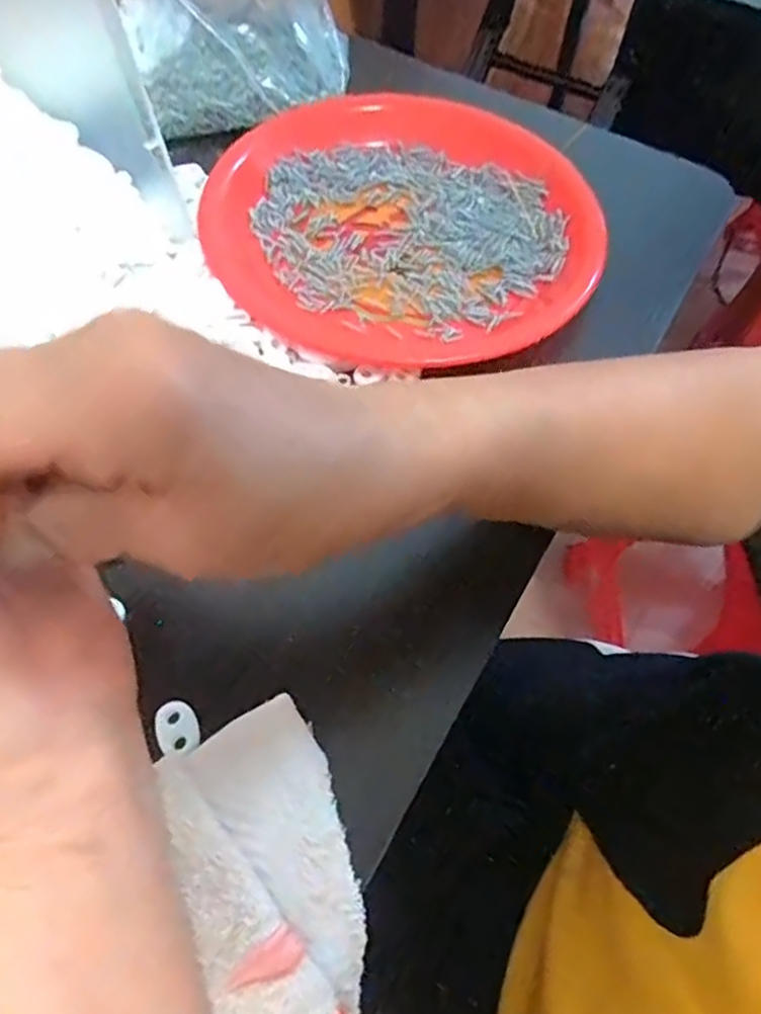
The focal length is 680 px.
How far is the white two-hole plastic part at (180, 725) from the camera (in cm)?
26.3
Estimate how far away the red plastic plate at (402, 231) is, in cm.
40.2
